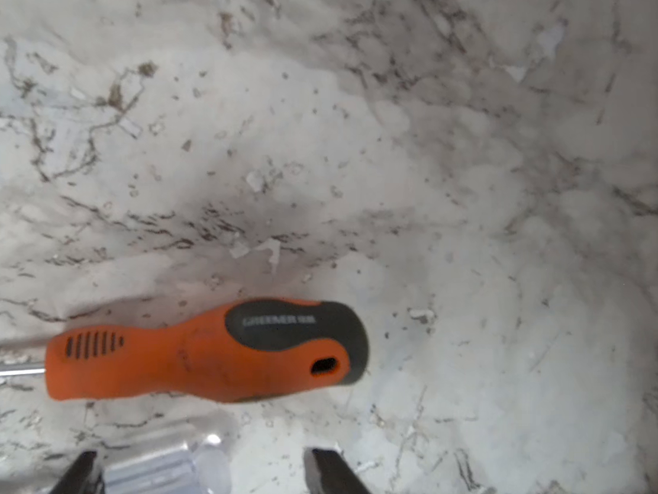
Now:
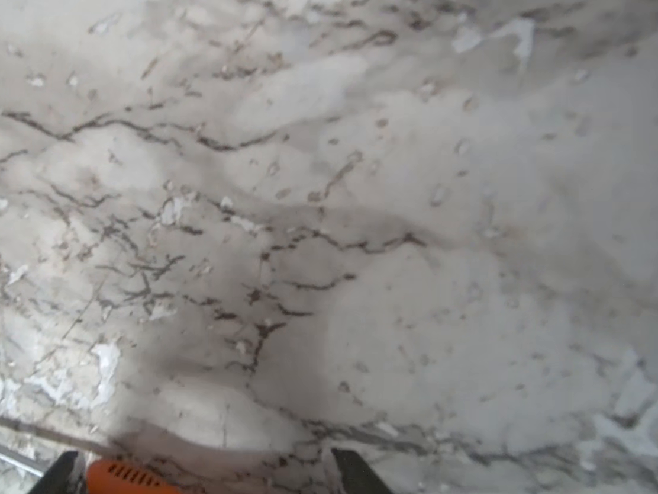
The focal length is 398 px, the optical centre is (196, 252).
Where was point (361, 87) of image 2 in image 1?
[167, 278]
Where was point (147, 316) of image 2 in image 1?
out of view
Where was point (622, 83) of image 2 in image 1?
[328, 285]
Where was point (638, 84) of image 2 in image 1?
[337, 286]
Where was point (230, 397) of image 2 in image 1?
out of view
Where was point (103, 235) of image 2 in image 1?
out of view
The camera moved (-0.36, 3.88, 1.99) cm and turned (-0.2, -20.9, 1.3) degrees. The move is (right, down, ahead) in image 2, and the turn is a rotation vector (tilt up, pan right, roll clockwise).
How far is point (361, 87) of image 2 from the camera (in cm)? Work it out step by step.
Match in image 1: (167, 278)
Lens distortion: small, but non-square pixels can throw off triangulation
Depth: about 8.5 cm
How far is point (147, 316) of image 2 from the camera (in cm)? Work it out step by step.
Match in image 1: out of view, so can't triangulate
Depth: about 10.1 cm
